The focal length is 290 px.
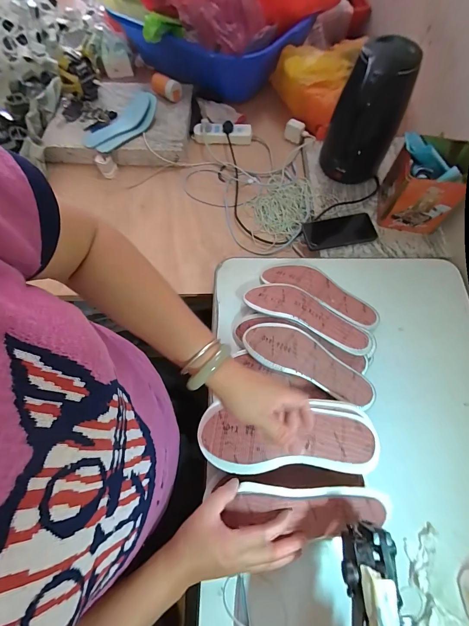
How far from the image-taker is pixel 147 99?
0.816m

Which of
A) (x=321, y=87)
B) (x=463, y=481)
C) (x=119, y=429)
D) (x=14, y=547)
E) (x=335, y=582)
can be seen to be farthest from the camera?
(x=321, y=87)

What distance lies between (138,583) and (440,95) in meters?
1.180

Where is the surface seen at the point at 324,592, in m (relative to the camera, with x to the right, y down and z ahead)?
(0.131, 0.406, 0.426)

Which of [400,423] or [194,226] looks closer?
[400,423]

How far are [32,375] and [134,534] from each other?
20.5 cm

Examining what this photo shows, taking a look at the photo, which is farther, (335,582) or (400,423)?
(400,423)

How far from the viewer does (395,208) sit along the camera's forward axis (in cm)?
64.7

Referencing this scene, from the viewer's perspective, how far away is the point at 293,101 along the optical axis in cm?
83.3

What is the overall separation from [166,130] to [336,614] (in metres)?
1.087

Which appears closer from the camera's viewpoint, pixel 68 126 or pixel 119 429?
pixel 119 429

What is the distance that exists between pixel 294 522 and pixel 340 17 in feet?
4.928

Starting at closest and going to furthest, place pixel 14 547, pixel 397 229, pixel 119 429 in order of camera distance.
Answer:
pixel 14 547 → pixel 119 429 → pixel 397 229

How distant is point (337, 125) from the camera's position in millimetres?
666

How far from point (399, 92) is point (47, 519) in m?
0.823

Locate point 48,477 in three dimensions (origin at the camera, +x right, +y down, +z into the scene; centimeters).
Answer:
(-10.7, 9.5, 17.0)

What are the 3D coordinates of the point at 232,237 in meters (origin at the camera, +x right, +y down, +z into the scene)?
(-0.004, -0.191, 0.739)

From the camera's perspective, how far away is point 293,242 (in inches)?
28.39

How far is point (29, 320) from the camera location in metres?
0.168

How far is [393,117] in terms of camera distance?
2.132ft

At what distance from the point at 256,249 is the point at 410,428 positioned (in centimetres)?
49.3

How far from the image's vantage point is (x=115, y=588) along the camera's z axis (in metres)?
0.324

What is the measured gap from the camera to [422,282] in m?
0.610
